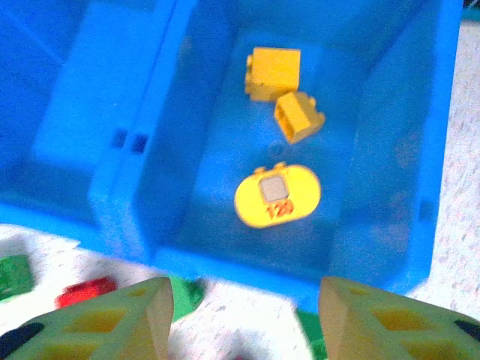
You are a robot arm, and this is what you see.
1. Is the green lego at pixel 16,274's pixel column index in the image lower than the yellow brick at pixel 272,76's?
yes
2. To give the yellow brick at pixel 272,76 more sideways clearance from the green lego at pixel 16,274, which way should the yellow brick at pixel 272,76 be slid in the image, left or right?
right
